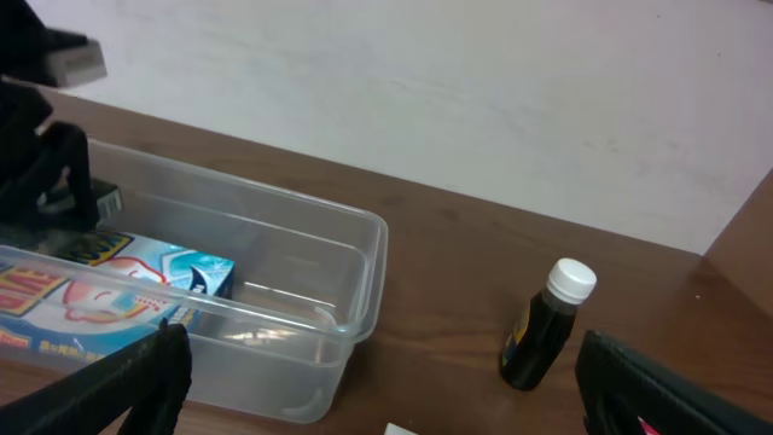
[INFO] camera range to the dark bottle near <540, 332>: 29 cm.
[INFO] gripper tip distance to the white cap near <573, 277>: 23 cm.
[INFO] sideways alignment to the dark bottle near <540, 332>: 12 cm to the right.
